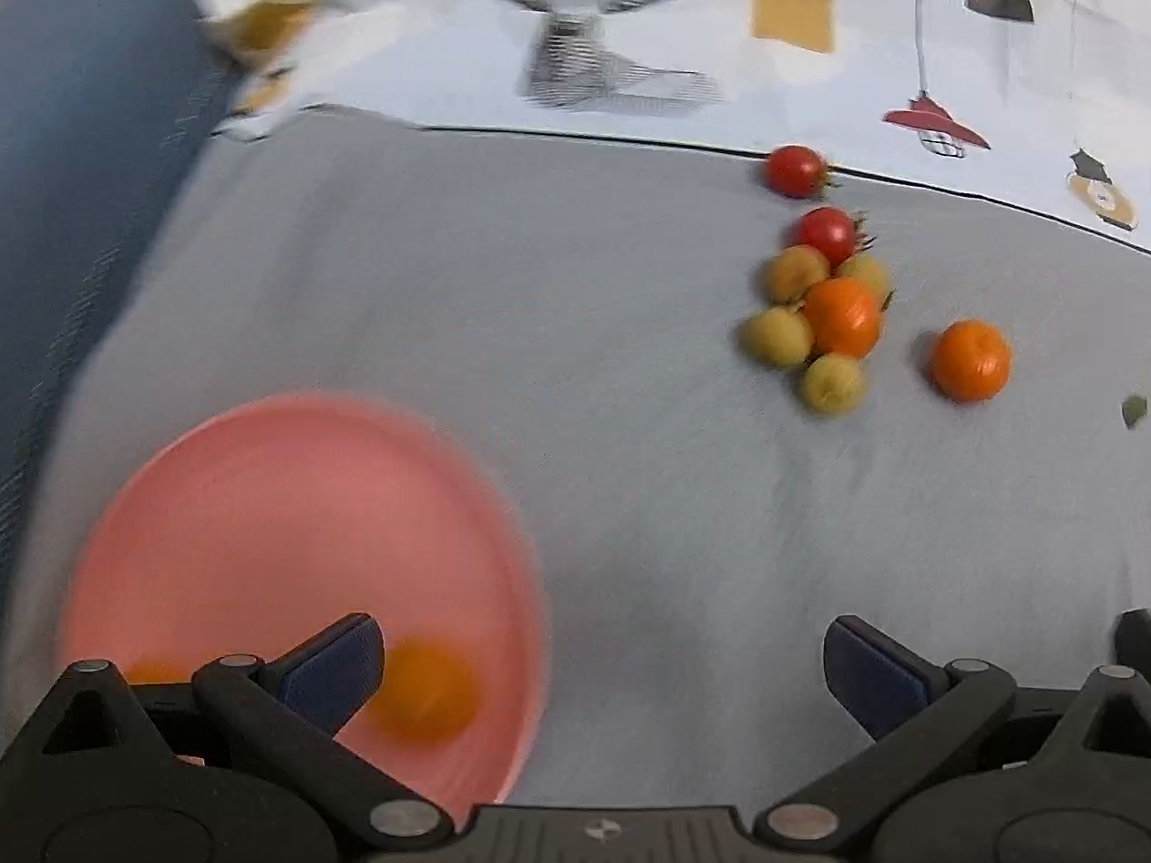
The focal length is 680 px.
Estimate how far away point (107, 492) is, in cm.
23.7
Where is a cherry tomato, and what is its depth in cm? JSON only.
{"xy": [796, 170], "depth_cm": 32.9}
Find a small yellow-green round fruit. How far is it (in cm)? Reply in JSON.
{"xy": [831, 388], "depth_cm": 28.1}
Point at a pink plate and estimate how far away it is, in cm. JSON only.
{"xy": [299, 511], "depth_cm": 25.1}
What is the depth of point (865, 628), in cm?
12.6
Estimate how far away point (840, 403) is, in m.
0.28
